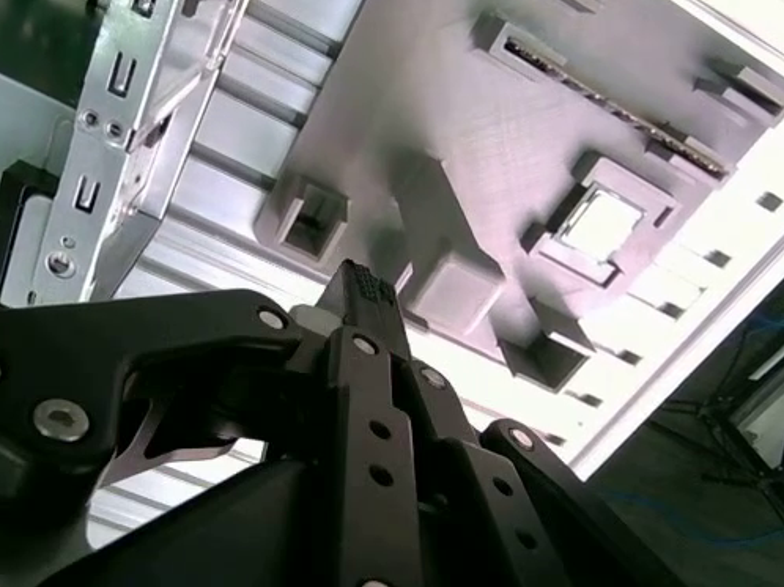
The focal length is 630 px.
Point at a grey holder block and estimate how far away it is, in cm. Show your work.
Location: (561, 348)
Edges: (524, 377), (570, 317)
Size in pixels = √((570 - 524)² + (377 - 317)²) = 76 px
Actual size ≈ 4.5 cm
Distance from the camera = focal length × actual size / size in pixels = 630 × 4.5 / 76 = 37.3 cm
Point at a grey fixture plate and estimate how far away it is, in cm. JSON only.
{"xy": [411, 88], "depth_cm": 32.3}
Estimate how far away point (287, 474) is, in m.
0.088
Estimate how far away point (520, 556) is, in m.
0.080
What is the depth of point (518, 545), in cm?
8.3
